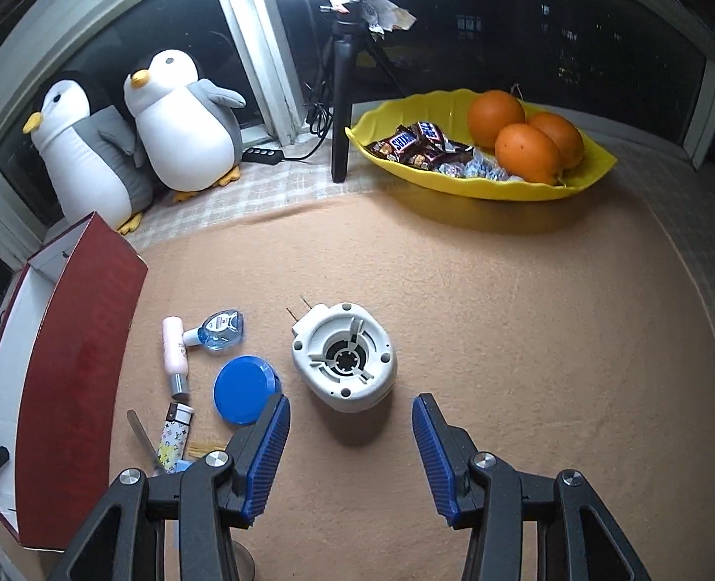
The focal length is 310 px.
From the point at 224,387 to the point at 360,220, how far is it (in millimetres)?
190

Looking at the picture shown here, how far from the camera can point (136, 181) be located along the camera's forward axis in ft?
1.129

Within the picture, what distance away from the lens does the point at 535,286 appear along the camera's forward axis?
0.734 feet

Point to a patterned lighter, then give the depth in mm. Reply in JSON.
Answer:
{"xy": [172, 439], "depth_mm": 181}

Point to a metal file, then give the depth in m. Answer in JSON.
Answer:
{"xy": [142, 436], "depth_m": 0.179}

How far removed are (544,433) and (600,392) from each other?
0.199 ft

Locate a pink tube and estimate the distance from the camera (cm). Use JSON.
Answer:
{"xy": [176, 352], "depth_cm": 21.7}

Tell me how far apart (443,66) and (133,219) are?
1.688ft

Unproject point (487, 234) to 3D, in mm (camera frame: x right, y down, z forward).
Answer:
(118, -53, 259)

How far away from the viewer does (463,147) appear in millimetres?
307

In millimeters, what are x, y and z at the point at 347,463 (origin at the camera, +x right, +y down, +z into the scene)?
(-6, 109, 172)

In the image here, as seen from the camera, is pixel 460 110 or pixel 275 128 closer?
pixel 460 110

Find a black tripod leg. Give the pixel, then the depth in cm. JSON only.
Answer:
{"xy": [341, 100], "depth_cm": 27.6}

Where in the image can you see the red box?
(75,374)

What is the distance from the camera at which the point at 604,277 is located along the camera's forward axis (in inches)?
8.60

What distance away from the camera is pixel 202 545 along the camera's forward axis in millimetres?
40

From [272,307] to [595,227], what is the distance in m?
0.334

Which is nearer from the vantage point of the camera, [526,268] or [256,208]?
[526,268]

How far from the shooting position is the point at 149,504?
0.053 meters

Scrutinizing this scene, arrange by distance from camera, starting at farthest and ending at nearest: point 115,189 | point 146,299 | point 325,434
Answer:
point 115,189, point 146,299, point 325,434

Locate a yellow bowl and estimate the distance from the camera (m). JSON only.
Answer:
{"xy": [448, 187], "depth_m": 0.250}

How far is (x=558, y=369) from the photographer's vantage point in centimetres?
18.4

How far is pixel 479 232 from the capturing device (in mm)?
262
